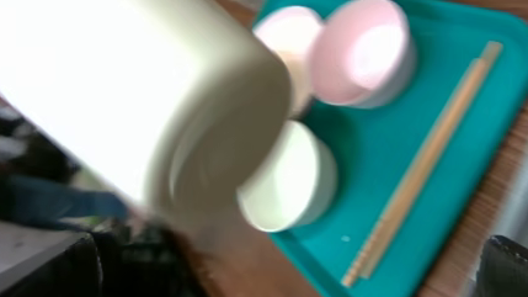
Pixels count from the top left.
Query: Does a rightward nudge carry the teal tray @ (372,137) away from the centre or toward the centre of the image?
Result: away from the centre
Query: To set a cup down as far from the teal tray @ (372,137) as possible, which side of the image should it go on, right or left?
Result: left
